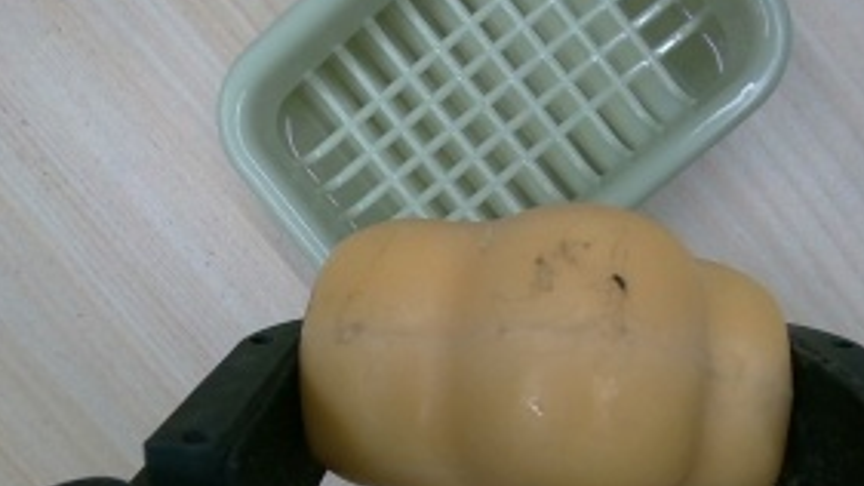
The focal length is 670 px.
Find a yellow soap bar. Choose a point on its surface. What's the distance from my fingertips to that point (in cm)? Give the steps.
Where the fingertips would meet: pixel (534, 361), depth ≈ 11.2 cm
Yellow soap bar: pixel (548, 361), depth ≈ 6.8 cm
Forward = object depth - fingertip depth = 6.8 - 11.2 = -4.4 cm
Right of the fingertips ≈ -0.2 cm
Down from the fingertips ≈ -0.3 cm
Straight-line distance = √(forward² + right² + down²) = √((-4.4)² + (-0.2)² + (-0.3)²) = 4.4 cm
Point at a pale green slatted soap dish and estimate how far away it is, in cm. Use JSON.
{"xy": [475, 84], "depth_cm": 17.3}
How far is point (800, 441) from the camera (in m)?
0.086
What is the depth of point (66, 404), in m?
0.198
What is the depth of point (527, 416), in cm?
6.8
